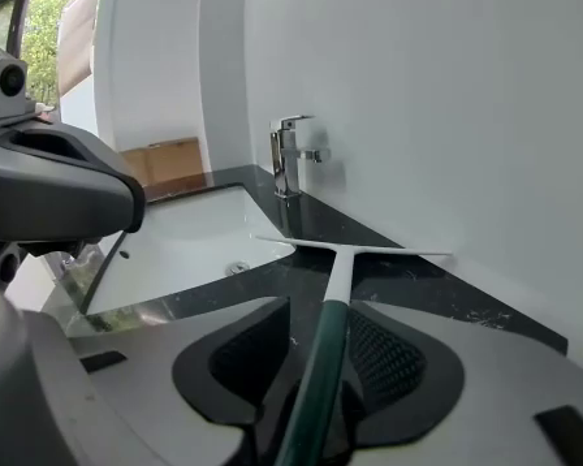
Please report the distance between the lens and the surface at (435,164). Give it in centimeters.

16.9 cm

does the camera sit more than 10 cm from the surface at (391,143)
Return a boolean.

True

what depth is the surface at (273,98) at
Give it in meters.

0.498 m

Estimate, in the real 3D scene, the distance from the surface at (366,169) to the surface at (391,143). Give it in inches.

2.5 in

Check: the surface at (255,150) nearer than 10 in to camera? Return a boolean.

False

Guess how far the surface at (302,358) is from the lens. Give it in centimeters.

14.1 cm

